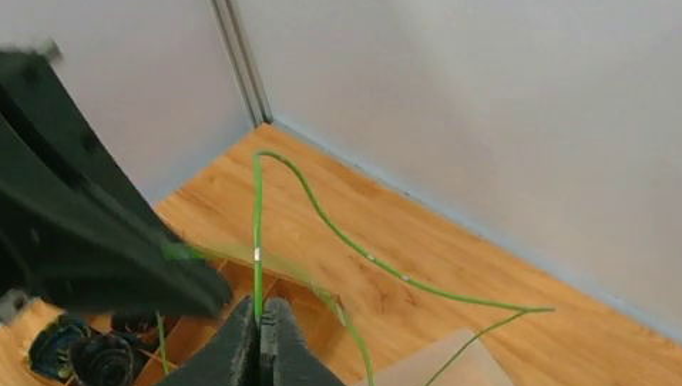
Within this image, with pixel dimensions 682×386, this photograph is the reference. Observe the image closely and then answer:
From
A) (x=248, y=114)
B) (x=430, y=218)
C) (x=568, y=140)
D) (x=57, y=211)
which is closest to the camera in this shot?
(x=57, y=211)

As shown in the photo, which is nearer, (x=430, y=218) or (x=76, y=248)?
(x=76, y=248)

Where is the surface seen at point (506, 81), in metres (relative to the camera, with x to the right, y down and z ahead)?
(0.172, -0.116, 0.669)

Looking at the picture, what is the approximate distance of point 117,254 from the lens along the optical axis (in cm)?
22.6

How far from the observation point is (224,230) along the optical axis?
0.943m

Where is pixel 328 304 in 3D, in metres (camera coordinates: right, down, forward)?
(-0.018, 0.144, 0.788)

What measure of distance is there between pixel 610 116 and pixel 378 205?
391mm

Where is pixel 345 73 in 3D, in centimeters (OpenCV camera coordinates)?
(0.4, -16.7, 88.0)

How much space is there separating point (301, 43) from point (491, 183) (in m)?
0.348

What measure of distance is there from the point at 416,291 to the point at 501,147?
0.214 meters

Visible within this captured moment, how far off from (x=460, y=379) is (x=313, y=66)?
49.1 centimetres

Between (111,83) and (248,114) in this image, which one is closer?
(111,83)

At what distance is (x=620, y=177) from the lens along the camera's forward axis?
636mm

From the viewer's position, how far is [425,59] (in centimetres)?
74.0

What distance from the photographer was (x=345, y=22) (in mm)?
809

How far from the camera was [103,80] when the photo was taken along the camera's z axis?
2.956ft

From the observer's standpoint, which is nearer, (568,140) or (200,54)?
(568,140)

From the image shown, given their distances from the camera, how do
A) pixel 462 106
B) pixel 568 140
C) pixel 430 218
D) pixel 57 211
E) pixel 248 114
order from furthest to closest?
pixel 248 114 → pixel 430 218 → pixel 462 106 → pixel 568 140 → pixel 57 211

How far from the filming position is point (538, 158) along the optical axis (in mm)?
700

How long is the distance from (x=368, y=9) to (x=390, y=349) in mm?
416

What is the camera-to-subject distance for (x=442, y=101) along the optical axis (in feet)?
2.495

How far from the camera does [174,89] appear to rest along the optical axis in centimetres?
99.5

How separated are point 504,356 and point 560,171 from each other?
0.222m
